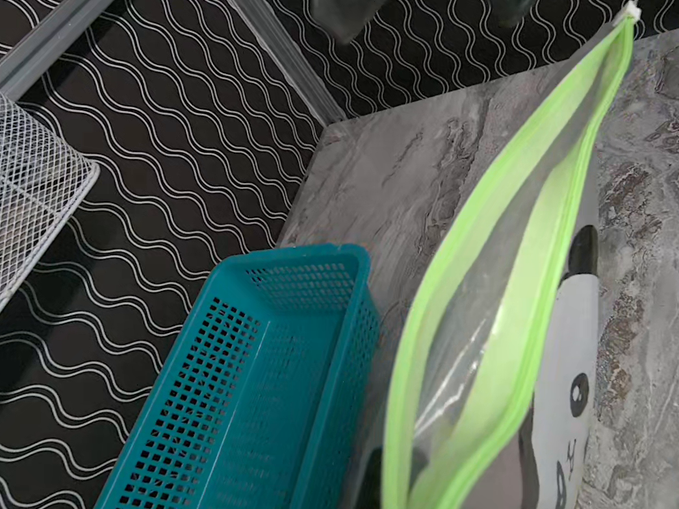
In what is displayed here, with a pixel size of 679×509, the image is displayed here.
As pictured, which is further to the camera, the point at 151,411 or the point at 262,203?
the point at 262,203

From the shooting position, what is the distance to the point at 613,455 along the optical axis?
1.136 ft

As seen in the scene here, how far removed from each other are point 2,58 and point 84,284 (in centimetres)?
24.7

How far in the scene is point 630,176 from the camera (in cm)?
46.2

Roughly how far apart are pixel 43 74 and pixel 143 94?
119 mm

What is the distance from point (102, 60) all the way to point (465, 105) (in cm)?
52.7

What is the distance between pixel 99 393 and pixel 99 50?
41.4 cm

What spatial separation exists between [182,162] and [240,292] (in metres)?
0.213

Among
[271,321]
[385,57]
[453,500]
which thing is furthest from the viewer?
[385,57]

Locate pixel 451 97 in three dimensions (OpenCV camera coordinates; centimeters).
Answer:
(19.8, -25.8, 72.8)

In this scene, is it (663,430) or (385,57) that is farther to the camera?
(385,57)

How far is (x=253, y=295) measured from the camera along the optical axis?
656 millimetres

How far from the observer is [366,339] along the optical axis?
1.660 ft

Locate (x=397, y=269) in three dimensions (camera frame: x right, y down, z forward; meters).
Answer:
(0.084, 0.017, 0.592)

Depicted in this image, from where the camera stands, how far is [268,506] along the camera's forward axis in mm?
516

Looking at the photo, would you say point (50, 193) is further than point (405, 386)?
Yes

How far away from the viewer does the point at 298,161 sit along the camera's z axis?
90.3 centimetres

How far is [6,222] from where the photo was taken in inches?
16.02

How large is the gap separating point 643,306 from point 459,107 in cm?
43.4

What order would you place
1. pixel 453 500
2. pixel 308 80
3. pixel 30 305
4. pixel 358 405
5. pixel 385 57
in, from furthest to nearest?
pixel 308 80
pixel 385 57
pixel 30 305
pixel 358 405
pixel 453 500

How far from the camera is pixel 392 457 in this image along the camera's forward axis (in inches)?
3.43

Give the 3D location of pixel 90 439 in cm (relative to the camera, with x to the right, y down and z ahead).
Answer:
(-28.7, 20.3, 58.3)

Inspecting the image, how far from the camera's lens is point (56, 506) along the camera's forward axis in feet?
1.818
